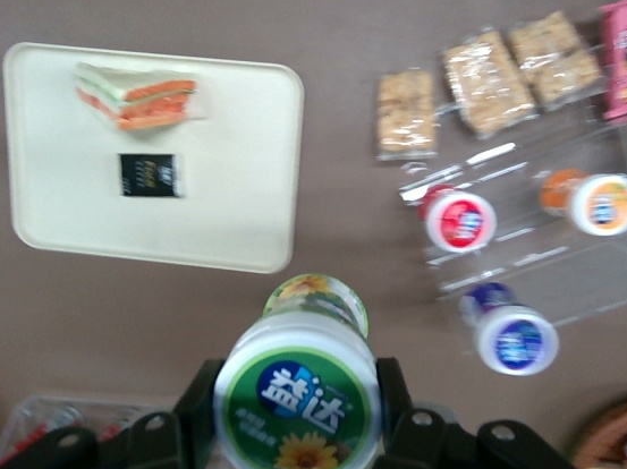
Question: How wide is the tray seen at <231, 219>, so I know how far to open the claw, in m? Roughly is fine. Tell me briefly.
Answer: The width of the tray seen at <231, 219> is 0.27 m.

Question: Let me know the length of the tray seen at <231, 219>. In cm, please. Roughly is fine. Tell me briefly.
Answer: Measured end to end, the tray seen at <231, 219> is approximately 39 cm.

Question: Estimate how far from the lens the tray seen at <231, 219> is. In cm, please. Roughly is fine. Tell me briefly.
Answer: From where the picture was taken, the tray seen at <231, 219> is about 58 cm away.

